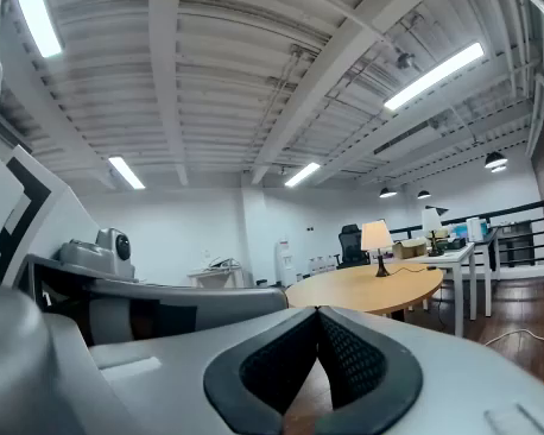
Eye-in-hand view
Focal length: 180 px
Input: I want the one farther from the camera, point x=272, y=106 or point x=188, y=250.
Output: point x=188, y=250
Input: Tell me the distance between the camera and point x=193, y=146. (in meters) Just the number.
Output: 3.25
Input: Give me the range from the camera to point x=258, y=92. (in meters) Just the number.
Output: 2.13
Input: Work out how far point x=396, y=246 is from the camera's viewpoint. (in meters) Just the number.
Output: 1.32
Input: How far away from the viewer does point x=195, y=157 sit? (in meters) Just the number.
Output: 3.63
Input: Depth reading at point x=258, y=172? (in meters) Just the number.
Output: 3.98
Input: Measure the straight-line distance from point x=193, y=146 to point x=396, y=246. (in meters) Just the number.
Output: 3.60
